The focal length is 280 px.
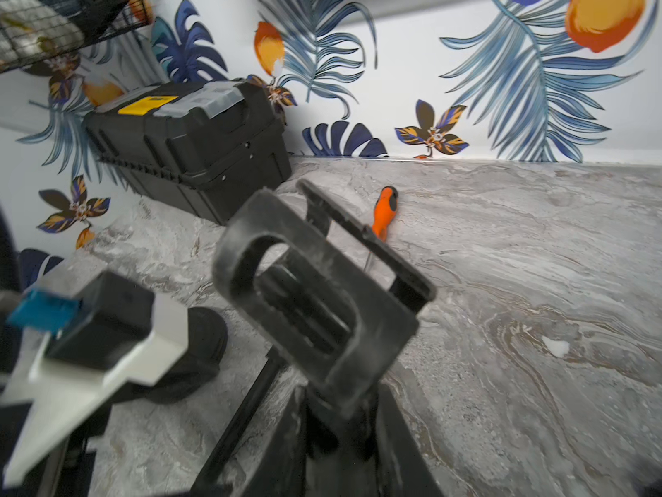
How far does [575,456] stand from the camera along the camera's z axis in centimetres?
20.6

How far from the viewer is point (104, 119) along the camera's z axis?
0.546m

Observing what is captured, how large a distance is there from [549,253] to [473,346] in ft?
0.521

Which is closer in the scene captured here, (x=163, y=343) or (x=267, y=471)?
(x=267, y=471)

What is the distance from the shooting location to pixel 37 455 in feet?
0.463

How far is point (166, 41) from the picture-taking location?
0.654 m

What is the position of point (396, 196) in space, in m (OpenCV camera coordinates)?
(0.105, -0.077, 0.435)

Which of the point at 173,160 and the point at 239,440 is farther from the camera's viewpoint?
the point at 173,160

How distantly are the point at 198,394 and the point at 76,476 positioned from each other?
150 mm

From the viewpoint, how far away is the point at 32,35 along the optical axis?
0.464 meters

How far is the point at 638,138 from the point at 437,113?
0.967ft

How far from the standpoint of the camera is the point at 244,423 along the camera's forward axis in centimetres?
27.5

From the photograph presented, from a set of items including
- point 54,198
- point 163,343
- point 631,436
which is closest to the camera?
point 163,343

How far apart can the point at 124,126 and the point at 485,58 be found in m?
0.602

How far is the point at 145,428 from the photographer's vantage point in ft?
1.001

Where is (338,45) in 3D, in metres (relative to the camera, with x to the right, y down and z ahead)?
(0.014, -0.337, 0.490)

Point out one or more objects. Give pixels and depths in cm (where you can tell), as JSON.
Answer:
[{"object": "clip", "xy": [315, 301]}, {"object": "thin pole", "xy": [241, 415], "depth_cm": 27.6}]

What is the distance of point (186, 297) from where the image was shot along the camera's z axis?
0.426 metres
